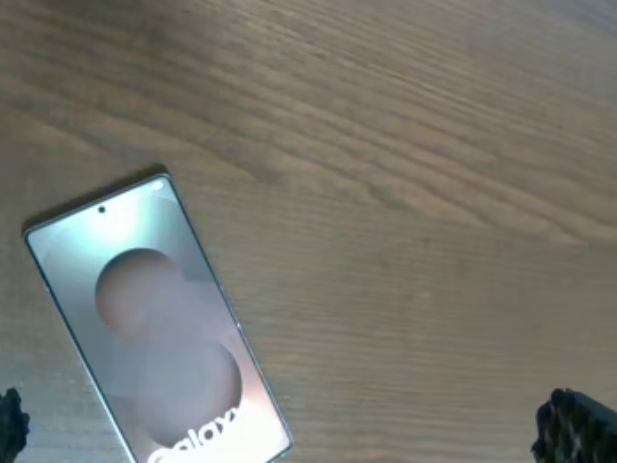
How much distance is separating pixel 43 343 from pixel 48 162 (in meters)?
0.088

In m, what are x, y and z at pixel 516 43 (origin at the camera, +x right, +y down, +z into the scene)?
(0.163, -0.148, 0.455)

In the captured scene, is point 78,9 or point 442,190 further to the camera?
point 442,190

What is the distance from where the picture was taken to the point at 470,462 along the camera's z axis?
38.8 centimetres

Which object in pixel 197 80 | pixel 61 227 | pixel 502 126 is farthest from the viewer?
pixel 502 126

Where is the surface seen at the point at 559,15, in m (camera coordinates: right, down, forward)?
(0.209, -0.181, 0.486)

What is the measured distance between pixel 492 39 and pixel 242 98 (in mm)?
220

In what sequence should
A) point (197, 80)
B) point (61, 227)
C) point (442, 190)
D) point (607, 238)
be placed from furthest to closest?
1. point (607, 238)
2. point (442, 190)
3. point (197, 80)
4. point (61, 227)

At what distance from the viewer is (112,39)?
11.77 inches

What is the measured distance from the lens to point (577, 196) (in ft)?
1.545

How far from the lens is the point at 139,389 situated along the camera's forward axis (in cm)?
28.3

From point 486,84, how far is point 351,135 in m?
0.133

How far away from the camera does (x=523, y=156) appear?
1.462 ft

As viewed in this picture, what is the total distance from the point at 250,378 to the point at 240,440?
32 mm

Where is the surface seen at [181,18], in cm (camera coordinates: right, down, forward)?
(-7.2, -12.1, 32.0)

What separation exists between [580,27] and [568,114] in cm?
8.5

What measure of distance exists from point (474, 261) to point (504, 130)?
0.106 meters

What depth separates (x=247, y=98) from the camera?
33.5 centimetres

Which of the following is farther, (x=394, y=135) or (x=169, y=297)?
(x=394, y=135)

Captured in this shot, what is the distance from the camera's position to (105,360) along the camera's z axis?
276 millimetres

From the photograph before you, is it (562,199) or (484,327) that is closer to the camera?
(484,327)

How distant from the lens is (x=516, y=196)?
436mm

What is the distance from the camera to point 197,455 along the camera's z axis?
11.46 inches
